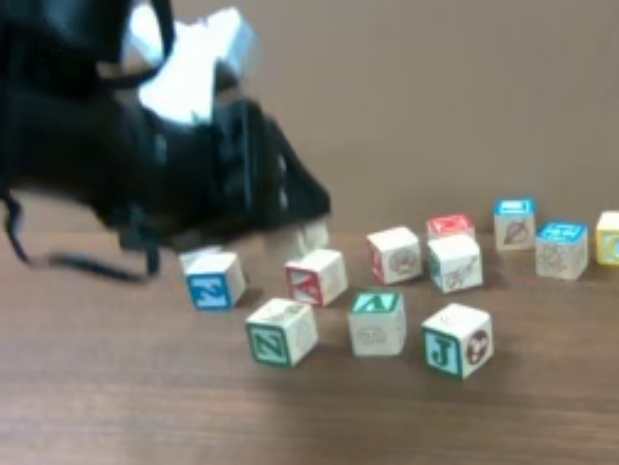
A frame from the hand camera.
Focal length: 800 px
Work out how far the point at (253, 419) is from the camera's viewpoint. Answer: approximately 456 mm
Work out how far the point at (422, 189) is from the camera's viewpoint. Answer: approximately 648 mm
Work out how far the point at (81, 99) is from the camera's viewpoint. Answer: approximately 377 mm
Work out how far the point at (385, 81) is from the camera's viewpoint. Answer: approximately 621 mm
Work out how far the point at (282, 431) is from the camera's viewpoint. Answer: approximately 440 mm
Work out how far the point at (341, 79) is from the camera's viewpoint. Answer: approximately 634 mm
